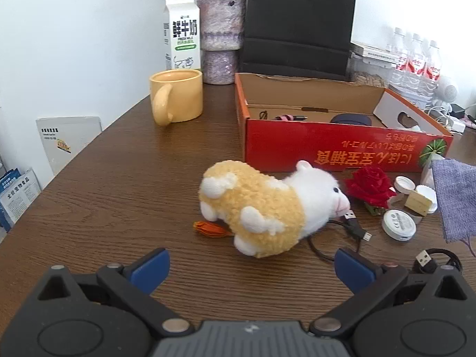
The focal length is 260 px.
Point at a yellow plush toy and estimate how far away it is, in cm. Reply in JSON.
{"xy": [270, 213], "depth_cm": 18.7}
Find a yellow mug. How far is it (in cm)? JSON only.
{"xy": [176, 91], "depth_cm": 39.2}
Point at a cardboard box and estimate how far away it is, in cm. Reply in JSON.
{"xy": [274, 145], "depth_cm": 29.4}
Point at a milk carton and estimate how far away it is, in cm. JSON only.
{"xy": [181, 14], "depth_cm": 47.1}
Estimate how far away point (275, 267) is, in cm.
21.1
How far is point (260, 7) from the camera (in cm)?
50.2
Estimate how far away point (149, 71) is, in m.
0.722
